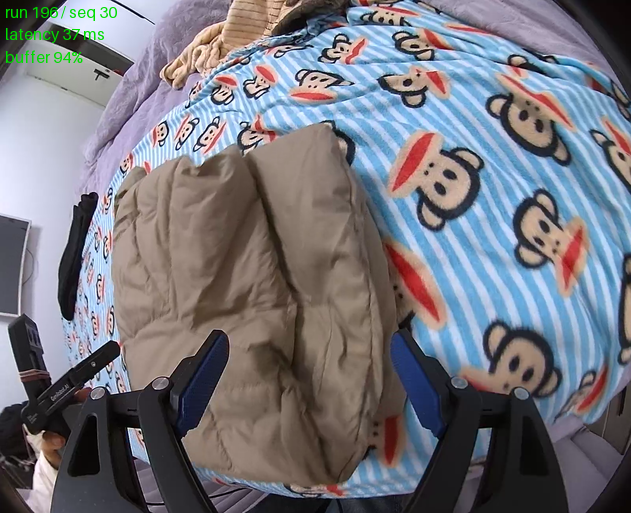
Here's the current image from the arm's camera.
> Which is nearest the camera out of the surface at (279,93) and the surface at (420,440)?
surface at (420,440)
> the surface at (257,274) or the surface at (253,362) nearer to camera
surface at (253,362)
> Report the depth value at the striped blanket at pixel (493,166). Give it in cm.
12.4
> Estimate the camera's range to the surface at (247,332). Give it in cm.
13.2
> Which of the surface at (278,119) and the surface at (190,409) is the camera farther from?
surface at (278,119)
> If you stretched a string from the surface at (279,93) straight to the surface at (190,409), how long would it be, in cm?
29.5
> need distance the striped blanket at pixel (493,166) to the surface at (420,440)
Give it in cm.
19.4
